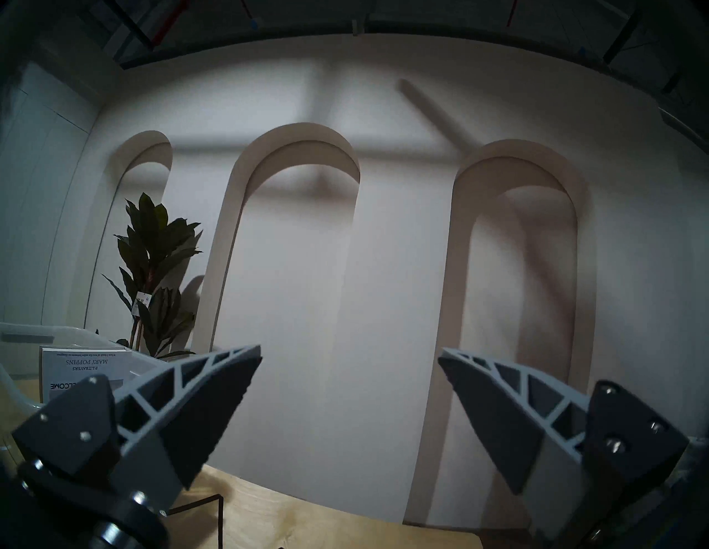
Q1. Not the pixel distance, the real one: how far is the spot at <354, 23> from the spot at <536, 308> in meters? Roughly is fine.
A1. 2.1 m.

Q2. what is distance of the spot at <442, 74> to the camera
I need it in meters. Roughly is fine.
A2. 1.5 m.

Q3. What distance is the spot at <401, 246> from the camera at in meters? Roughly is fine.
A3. 1.4 m.

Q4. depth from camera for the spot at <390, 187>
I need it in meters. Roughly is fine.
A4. 1.4 m.

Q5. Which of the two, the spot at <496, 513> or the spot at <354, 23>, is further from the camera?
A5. The spot at <354, 23>.

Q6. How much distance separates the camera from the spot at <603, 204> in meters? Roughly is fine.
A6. 1.2 m.

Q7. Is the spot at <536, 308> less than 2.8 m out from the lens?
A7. Yes.

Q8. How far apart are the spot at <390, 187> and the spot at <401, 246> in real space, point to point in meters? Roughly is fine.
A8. 0.3 m.

